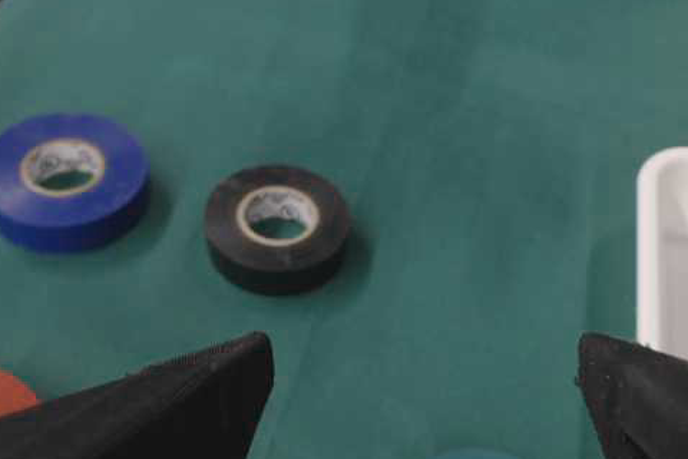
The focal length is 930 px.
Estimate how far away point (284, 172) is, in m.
0.434
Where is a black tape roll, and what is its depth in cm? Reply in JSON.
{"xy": [265, 264], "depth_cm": 40.1}
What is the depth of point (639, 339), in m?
0.383
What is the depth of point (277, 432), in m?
0.374
